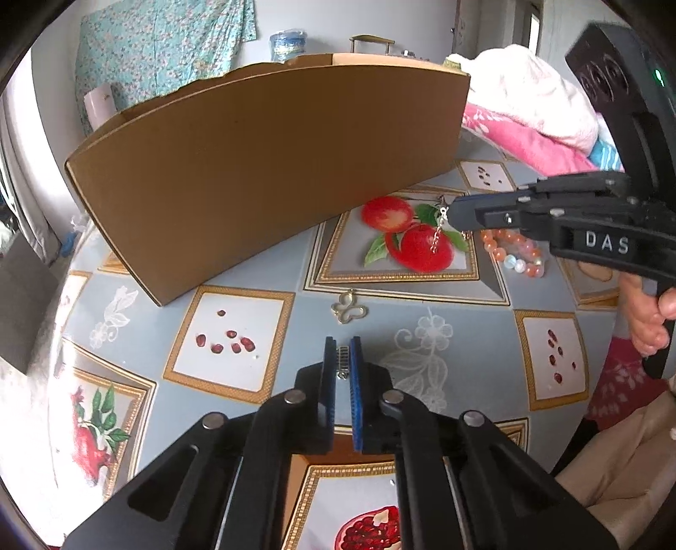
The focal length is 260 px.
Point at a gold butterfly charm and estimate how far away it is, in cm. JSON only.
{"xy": [346, 304], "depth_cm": 14.1}
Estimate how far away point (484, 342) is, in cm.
12.3
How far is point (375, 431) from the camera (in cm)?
6.5
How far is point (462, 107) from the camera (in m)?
0.172
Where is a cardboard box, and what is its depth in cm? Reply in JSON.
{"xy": [205, 174], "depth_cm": 10.4}
